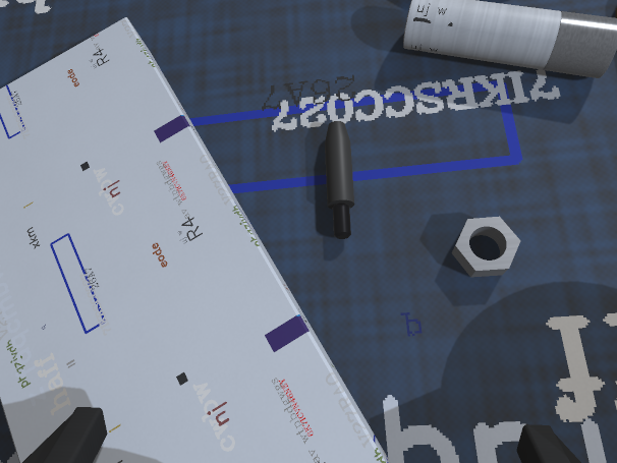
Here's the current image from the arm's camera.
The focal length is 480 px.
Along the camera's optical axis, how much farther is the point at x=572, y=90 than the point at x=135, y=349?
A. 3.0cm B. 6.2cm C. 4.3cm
A
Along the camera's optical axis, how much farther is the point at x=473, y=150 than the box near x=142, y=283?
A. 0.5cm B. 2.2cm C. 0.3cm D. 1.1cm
B
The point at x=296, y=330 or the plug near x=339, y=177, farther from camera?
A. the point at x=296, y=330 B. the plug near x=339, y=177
B
